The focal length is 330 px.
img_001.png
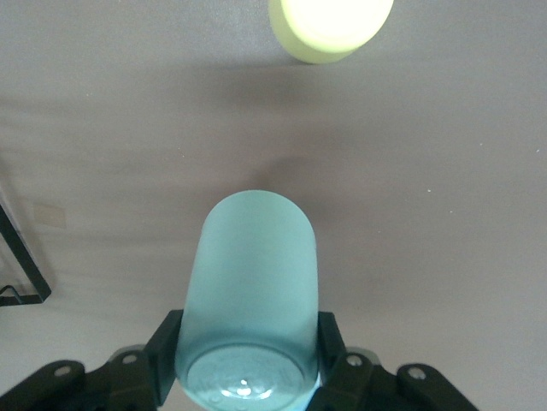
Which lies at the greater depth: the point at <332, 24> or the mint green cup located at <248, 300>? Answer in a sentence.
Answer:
Comparing the point at <332, 24> with the mint green cup located at <248, 300>, the object at greater depth is the point at <332, 24>.
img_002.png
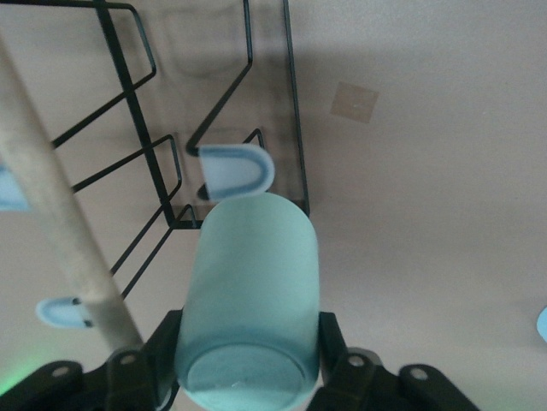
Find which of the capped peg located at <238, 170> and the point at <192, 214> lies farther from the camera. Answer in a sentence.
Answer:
Between the capped peg located at <238, 170> and the point at <192, 214>, the one lying at greater depth is the point at <192, 214>.
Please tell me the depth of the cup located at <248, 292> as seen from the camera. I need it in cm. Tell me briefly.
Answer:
The cup located at <248, 292> sits 13.0 centimeters from the camera.
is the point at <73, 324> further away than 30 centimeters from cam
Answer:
No.
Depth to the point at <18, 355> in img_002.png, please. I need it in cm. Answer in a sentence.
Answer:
The point at <18, 355> in img_002.png appears at a camera distance of 48.9 centimeters.
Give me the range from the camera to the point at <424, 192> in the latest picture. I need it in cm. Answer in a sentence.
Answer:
The camera is separated from the point at <424, 192> in the latest picture by 26.8 centimeters.
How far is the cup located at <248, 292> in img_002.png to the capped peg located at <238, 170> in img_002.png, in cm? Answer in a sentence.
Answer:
The direct distance between the cup located at <248, 292> in img_002.png and the capped peg located at <238, 170> in img_002.png works out to 4.8 centimeters.
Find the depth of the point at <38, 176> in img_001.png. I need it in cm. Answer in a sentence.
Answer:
The depth of the point at <38, 176> in img_001.png is 29.5 centimeters.
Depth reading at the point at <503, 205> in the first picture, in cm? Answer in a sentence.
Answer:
The distance between the lens and the point at <503, 205> in the first picture is 29.8 centimeters.
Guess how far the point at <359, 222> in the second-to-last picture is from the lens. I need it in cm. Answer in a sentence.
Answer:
The scene depth at the point at <359, 222> in the second-to-last picture is 30.9 centimeters.
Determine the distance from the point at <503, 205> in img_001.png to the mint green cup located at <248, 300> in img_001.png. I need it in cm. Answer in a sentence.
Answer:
A string stretched from the point at <503, 205> in img_001.png to the mint green cup located at <248, 300> in img_001.png would measure 27.9 centimeters.
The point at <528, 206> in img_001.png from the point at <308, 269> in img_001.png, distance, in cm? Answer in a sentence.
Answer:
In the real scene, the point at <528, 206> in img_001.png and the point at <308, 269> in img_001.png are separated by 25.8 centimeters, point to point.
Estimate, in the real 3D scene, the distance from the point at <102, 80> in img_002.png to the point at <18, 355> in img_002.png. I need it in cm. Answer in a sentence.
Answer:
Between the point at <102, 80> in img_002.png and the point at <18, 355> in img_002.png, the distance is 46.7 centimeters.
